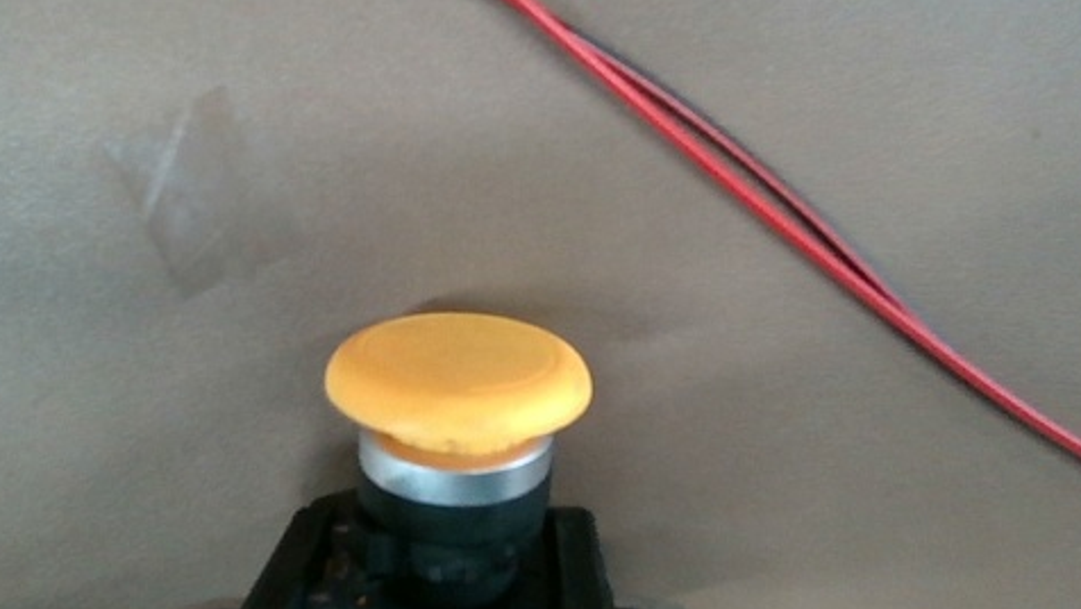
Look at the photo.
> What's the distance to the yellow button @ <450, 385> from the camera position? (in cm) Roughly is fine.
13 centimeters
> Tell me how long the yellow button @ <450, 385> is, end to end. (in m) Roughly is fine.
0.04 meters
